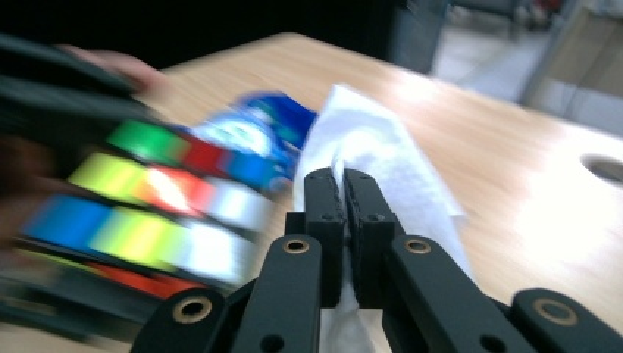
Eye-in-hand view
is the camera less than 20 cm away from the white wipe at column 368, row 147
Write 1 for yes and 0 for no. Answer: 1
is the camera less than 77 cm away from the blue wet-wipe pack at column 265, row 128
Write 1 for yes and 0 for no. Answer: 1
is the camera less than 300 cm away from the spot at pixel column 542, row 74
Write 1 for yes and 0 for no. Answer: 1
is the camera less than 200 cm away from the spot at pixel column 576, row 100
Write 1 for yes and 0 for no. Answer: 1
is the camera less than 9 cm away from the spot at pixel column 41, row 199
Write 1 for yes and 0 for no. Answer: 0
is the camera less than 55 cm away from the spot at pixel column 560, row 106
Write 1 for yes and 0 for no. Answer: 0
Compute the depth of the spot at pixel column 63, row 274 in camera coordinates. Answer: 9.5 cm.
